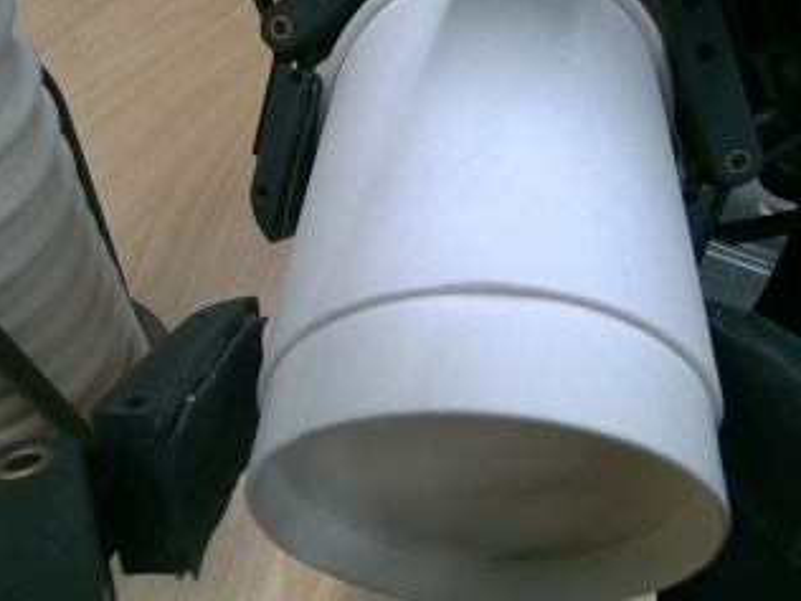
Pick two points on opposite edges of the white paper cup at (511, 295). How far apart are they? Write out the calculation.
True size ≈ 5.6 cm
Edge pixels: (285, 295), (700, 295)
Apparent size = 700 - 285 = 415 px
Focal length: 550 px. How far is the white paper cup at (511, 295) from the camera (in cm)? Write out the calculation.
Depth = focal length × true size / apparent size = 550 × 5.6 / 415 = 7.4 cm
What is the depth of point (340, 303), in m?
0.068
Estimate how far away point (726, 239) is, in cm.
111.0
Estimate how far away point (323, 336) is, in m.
0.068
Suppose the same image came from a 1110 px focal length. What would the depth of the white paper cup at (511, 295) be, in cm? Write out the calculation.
Depth = focal length × true size / apparent size = 1110 × 5.6 / 415 = 15.0 cm
